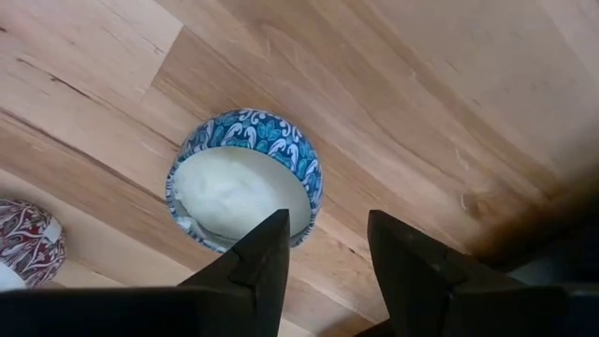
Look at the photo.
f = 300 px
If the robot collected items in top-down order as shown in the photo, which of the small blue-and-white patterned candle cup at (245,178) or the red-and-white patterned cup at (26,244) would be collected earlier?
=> the small blue-and-white patterned candle cup
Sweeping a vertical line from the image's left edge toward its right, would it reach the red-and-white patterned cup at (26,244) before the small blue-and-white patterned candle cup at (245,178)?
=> yes
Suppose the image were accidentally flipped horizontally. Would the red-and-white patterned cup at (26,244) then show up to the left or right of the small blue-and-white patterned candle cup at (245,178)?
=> right
